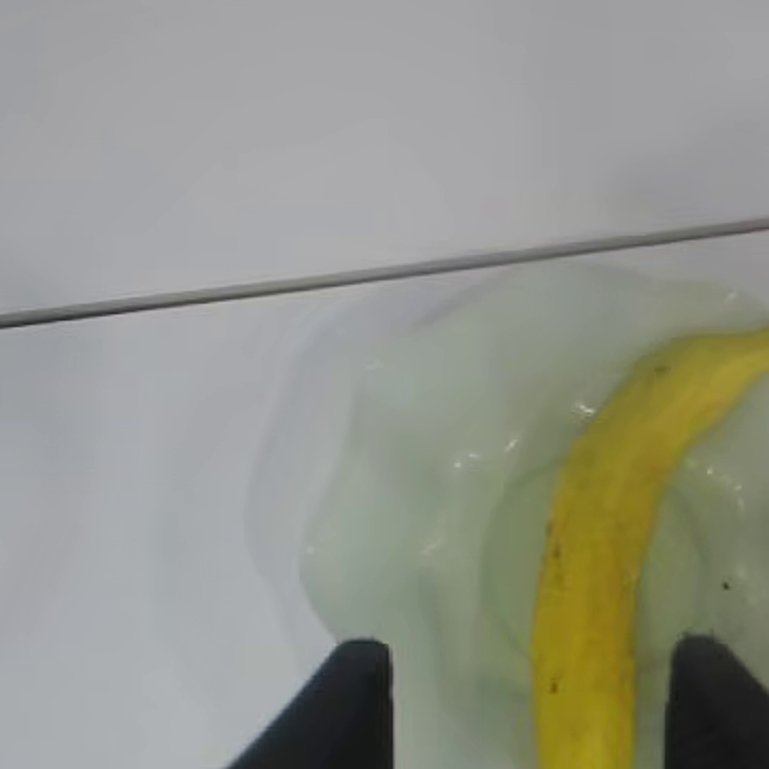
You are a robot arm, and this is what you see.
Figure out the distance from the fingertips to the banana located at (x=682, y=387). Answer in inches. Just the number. 11.2
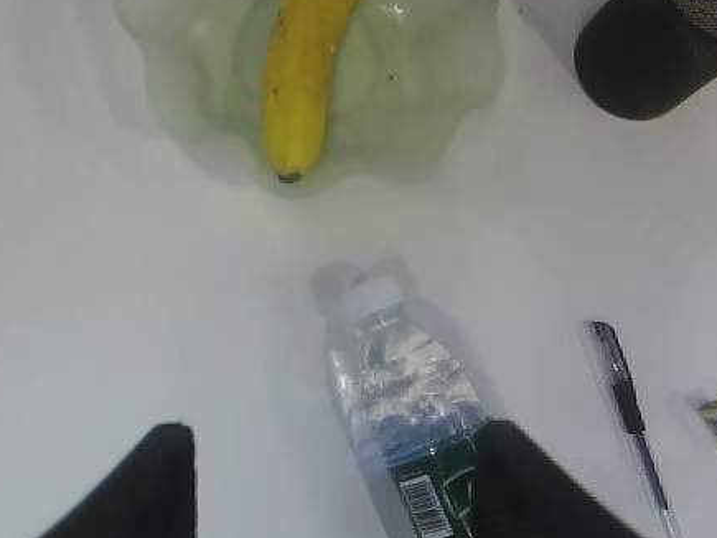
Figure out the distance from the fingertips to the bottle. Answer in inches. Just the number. 12.1
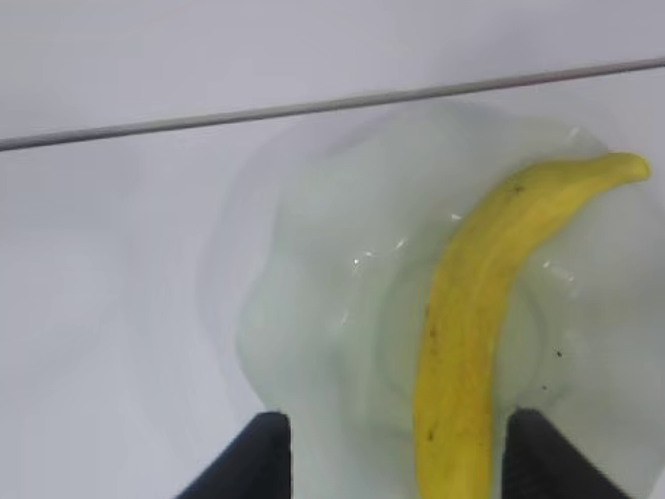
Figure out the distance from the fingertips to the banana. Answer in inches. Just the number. 9.0
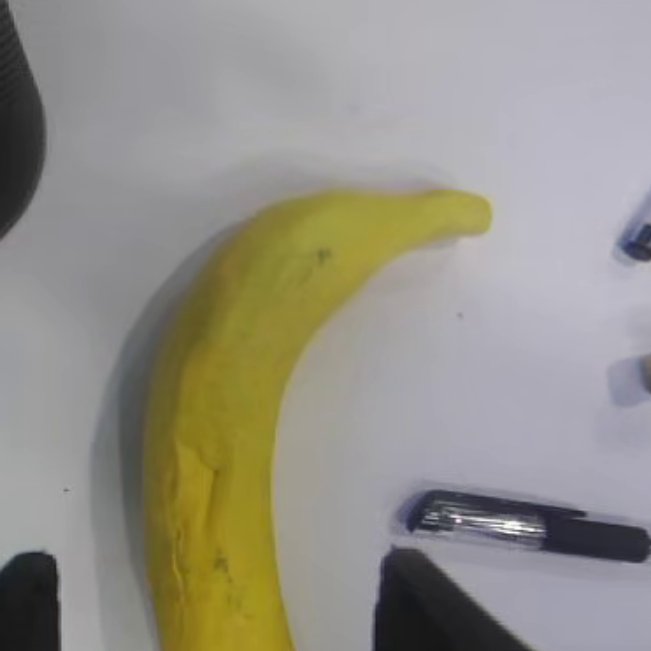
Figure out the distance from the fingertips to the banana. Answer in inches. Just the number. 4.0
